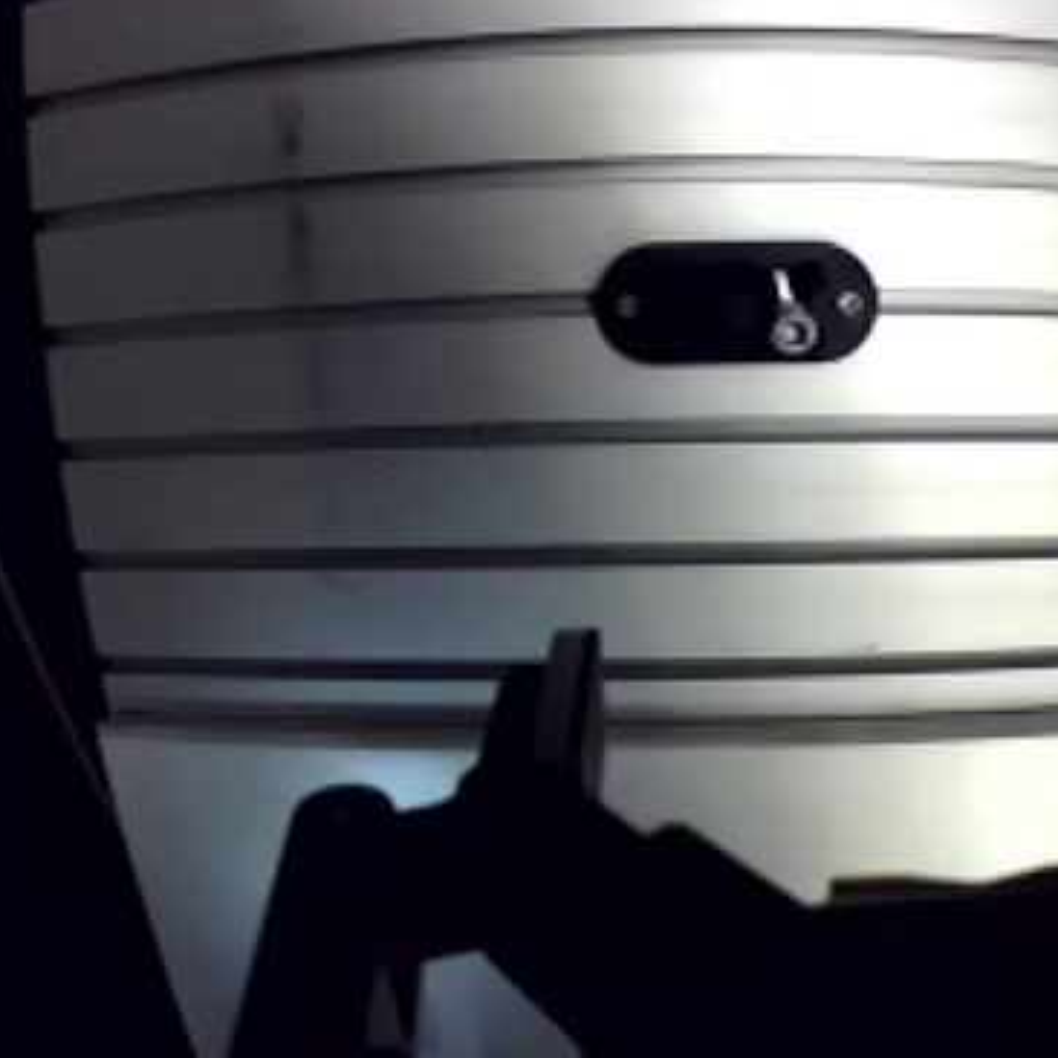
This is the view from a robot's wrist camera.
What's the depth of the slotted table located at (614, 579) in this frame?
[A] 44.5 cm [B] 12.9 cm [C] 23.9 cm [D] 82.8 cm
A
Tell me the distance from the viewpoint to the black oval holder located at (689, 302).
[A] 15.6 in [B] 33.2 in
A
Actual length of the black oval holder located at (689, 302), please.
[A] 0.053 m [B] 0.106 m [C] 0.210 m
B
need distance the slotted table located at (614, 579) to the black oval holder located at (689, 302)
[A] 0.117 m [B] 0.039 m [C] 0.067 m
A
